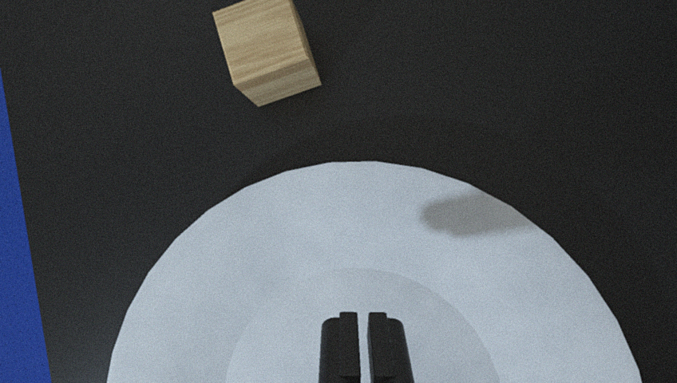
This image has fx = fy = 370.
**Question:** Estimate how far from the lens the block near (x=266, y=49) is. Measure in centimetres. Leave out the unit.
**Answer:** 16.7

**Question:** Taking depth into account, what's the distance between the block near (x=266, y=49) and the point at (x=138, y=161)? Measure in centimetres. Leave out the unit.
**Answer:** 10.2

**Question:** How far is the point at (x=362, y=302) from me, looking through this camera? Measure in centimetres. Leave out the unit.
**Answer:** 18.7

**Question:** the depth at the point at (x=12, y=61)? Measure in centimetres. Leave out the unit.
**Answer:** 22.3

